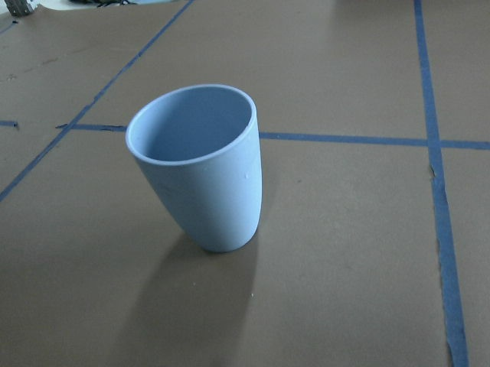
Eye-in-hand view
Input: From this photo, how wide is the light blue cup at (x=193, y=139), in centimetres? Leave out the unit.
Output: 7.2
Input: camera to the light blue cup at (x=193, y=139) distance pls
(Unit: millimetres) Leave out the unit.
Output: 262
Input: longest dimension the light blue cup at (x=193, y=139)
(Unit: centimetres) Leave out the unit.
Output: 11.5
